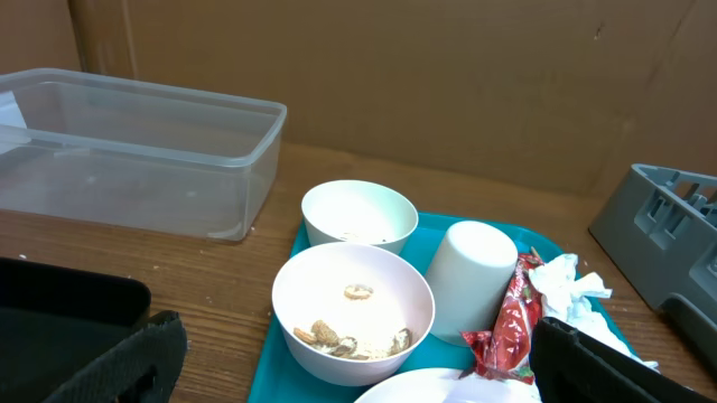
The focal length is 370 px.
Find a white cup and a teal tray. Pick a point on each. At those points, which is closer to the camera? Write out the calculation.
White cup: pixel (472, 269), depth: about 27.7 cm
Teal tray: pixel (285, 384), depth: about 25.0 cm
Depths: 25.0 < 27.7
Closer to the camera: teal tray
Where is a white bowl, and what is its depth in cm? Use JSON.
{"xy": [334, 264], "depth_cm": 31.1}
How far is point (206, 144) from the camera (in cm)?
48.9
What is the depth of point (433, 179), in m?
0.580
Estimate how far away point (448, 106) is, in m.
0.565
